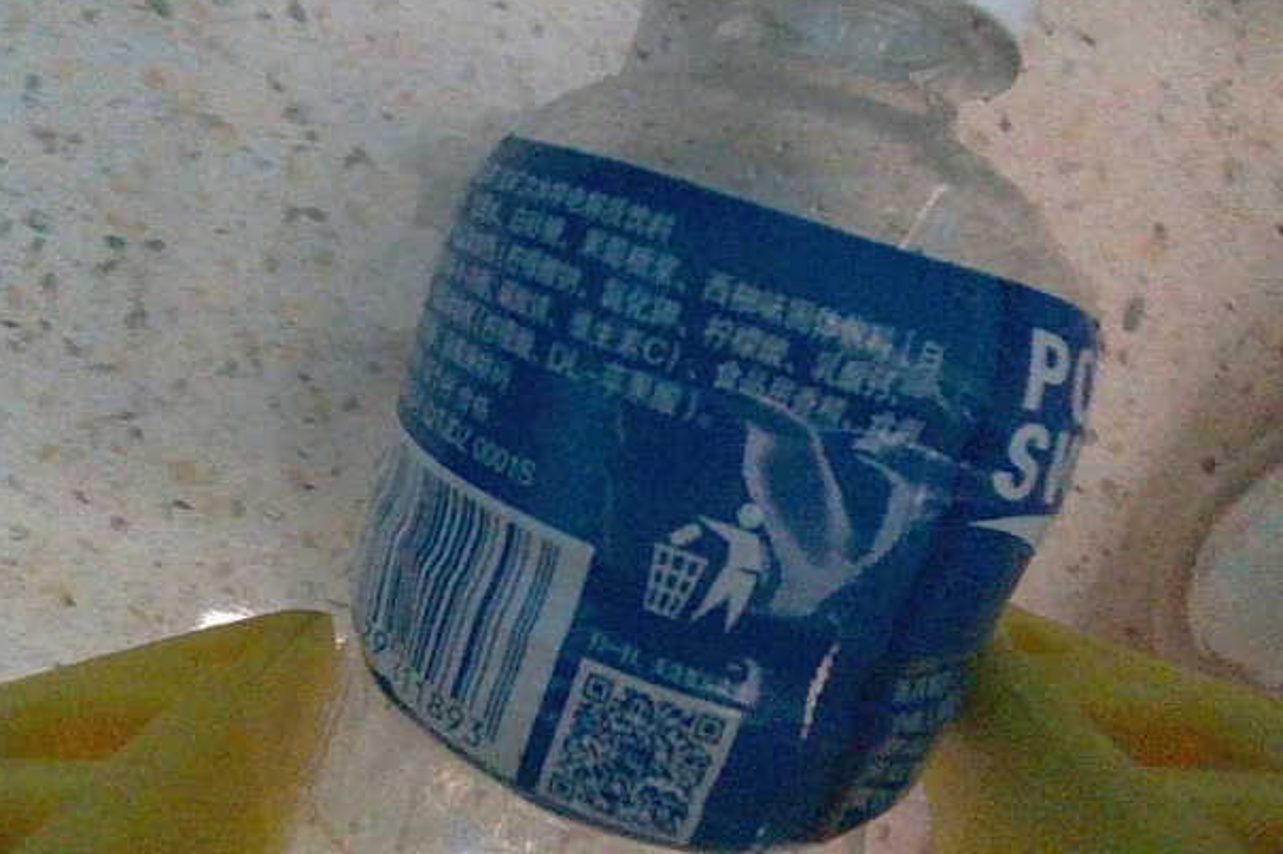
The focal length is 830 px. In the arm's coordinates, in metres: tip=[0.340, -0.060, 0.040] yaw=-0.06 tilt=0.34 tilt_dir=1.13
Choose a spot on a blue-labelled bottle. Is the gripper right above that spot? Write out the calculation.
Blue-labelled bottle: at (729, 472)
Spot straight below the gripper: (614, 646)
Gap right in the image ~ 0.006 m
Gap up in the image ~ 0.028 m
Image right, in the arm's axes = (cos(yaw), sin(yaw)) = (cos(-0.06), sin(-0.06)) = (0.998, -0.060)
Image up, in the arm's axes = (-sin(yaw), cos(yaw)) = (0.060, 0.998)
Move = gap right * image right + gap up * image up = 0.006 * (0.998, -0.060) + 0.028 * (0.060, 0.998) = (0.008, 0.028) m
Target = tip + move = (0.340, -0.060) + (0.008, 0.028) = (0.348, -0.032) m
Distance to move = sqrt(0.008**2 + 0.028**2) = 0.029 m
Lined up (within 0.02 m)? 0.029 >= 0.02, so no
